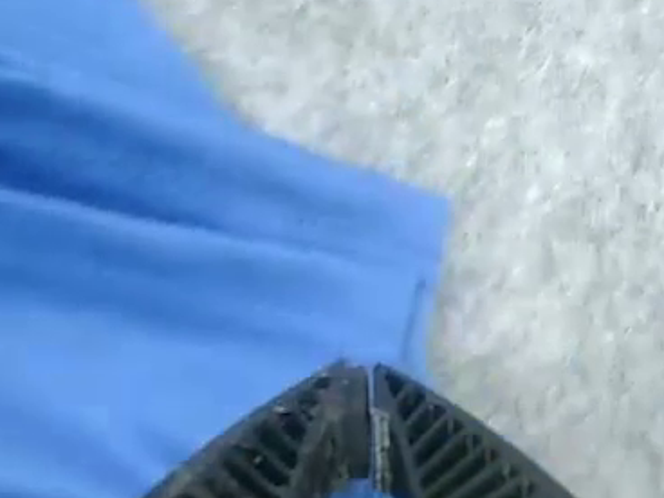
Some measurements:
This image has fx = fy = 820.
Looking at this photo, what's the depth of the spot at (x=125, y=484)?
about 14.9 centimeters

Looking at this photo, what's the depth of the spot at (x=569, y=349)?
about 16.9 centimeters

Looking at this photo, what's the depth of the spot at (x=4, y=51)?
about 13.6 centimeters

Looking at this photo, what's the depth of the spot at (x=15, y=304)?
about 14.4 centimeters

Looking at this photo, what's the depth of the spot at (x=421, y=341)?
about 16.0 centimeters

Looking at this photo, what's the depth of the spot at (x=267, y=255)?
about 14.6 centimeters

